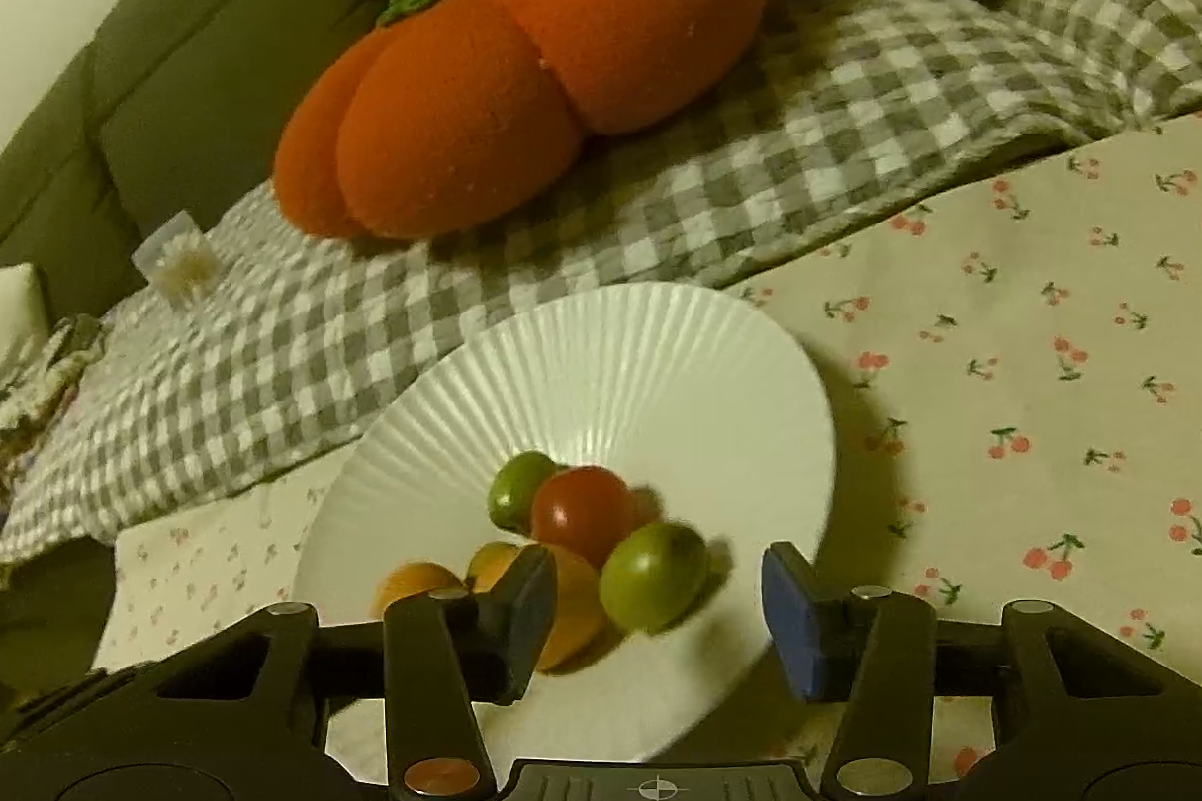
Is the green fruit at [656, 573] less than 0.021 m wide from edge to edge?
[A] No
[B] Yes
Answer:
[A]
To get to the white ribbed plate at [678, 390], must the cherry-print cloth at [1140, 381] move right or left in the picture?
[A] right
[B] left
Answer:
[B]
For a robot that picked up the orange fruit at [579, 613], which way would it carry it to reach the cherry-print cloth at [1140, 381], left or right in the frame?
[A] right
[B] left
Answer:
[A]
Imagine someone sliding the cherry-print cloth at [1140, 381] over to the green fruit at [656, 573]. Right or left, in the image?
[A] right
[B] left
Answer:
[B]
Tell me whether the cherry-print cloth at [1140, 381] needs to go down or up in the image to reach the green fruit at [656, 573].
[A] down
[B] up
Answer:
[A]
